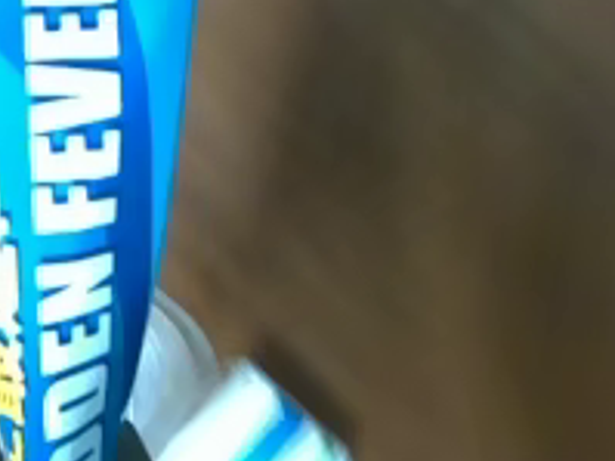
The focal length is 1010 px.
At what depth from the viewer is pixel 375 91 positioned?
16.86 inches

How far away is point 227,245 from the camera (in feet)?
1.30

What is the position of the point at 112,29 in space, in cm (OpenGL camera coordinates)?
(-1.2, 1.3, -6.2)

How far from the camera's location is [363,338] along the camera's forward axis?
0.41 metres

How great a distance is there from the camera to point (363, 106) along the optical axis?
42.5 cm

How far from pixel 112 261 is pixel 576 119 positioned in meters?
0.41

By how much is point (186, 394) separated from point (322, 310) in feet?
0.21

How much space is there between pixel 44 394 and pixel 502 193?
386mm

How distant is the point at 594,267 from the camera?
17.77 inches

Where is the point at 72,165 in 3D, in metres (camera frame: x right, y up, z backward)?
(-0.015, 0.004, -0.063)

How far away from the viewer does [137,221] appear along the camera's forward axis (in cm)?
6.7

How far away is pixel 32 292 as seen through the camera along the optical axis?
6.5 cm

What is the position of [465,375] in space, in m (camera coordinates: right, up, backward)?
(0.058, -0.055, -0.424)

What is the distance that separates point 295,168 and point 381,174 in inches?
1.44

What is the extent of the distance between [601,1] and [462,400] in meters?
0.19

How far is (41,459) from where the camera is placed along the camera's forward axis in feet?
0.23

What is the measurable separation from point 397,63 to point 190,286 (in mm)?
130

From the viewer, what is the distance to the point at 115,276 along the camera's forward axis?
0.07 meters
